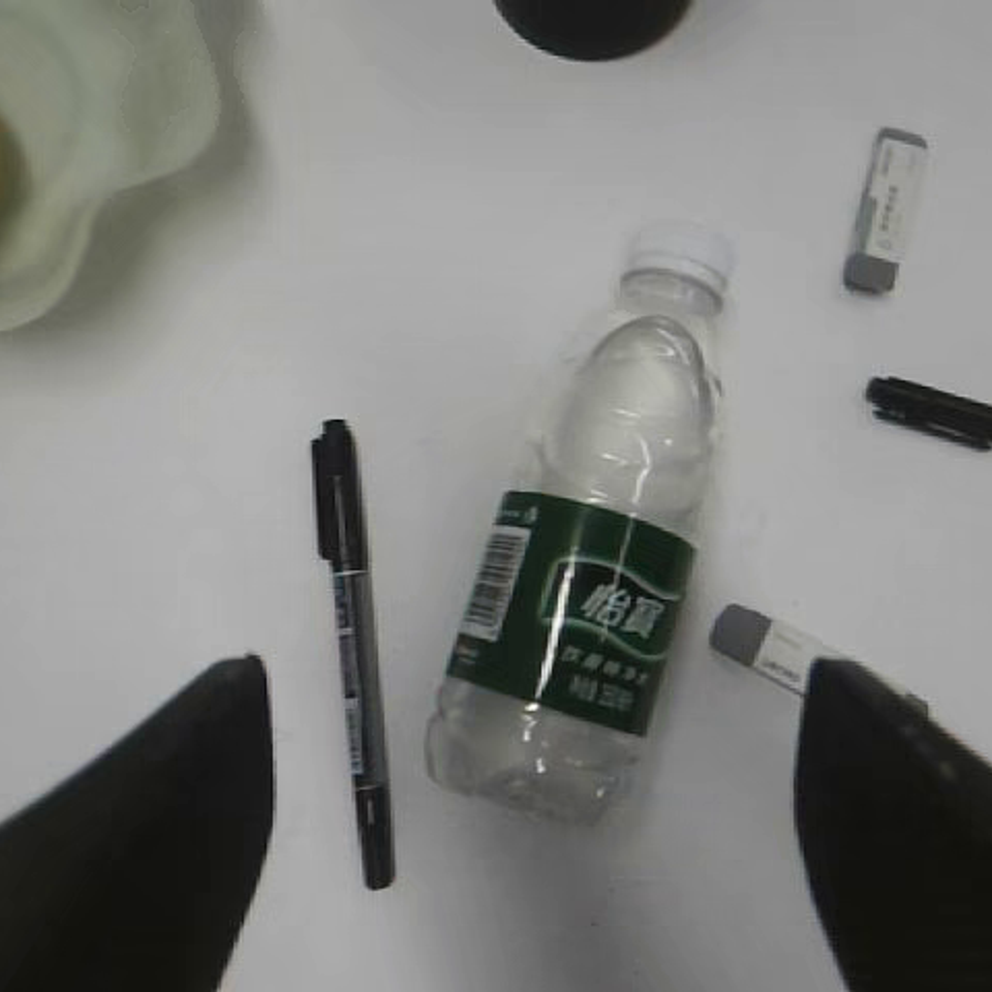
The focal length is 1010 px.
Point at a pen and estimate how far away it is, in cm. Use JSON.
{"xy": [348, 643], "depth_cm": 30.5}
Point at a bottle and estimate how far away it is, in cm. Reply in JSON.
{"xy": [602, 561], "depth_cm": 26.3}
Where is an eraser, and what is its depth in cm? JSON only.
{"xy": [776, 647], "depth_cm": 30.6}
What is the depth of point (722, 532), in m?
0.323
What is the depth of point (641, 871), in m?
0.301
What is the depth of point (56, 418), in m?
0.328
